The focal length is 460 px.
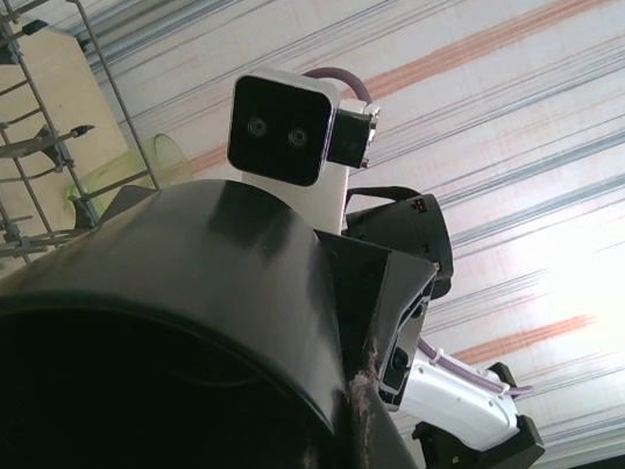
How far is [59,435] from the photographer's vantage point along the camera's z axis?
0.376ft

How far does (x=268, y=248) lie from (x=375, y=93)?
2.339 ft

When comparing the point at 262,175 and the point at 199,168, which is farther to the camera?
the point at 199,168

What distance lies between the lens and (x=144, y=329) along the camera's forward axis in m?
0.147

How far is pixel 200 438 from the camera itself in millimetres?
138

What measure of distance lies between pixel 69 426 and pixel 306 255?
0.250ft

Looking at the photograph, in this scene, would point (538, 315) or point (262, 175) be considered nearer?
point (262, 175)

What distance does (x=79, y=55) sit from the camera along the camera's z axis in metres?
0.728

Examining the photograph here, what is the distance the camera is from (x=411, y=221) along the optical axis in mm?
282

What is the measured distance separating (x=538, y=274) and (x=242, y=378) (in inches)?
30.87

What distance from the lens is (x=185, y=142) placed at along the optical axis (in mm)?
819

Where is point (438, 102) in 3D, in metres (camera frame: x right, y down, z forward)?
(0.212, -0.221, 0.760)

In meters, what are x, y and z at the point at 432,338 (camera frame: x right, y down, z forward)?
(0.229, 0.198, 0.854)

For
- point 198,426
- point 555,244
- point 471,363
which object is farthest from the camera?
point 471,363

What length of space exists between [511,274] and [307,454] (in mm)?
832

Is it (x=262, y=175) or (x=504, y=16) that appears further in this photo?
(x=504, y=16)

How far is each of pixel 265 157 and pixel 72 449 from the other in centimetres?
12.8

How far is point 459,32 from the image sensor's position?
0.733 meters

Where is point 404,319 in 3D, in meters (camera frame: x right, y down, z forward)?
(0.032, 0.030, 0.157)

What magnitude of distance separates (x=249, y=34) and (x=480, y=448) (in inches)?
27.28

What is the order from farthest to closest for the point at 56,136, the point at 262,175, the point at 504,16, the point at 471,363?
the point at 471,363
the point at 504,16
the point at 56,136
the point at 262,175

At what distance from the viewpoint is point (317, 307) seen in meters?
0.100

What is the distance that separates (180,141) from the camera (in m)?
0.820
